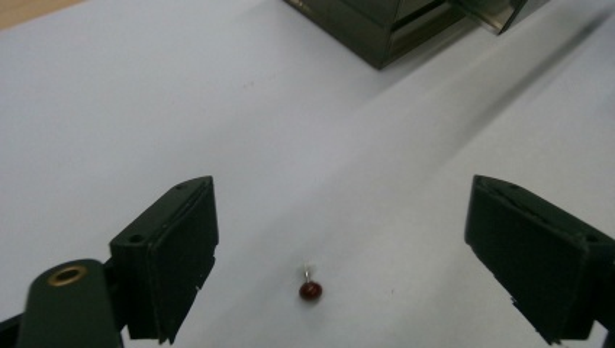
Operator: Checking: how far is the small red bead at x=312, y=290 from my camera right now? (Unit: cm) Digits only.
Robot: 15.2
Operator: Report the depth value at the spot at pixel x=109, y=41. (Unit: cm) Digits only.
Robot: 25.0
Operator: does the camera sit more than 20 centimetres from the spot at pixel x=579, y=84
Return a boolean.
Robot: true
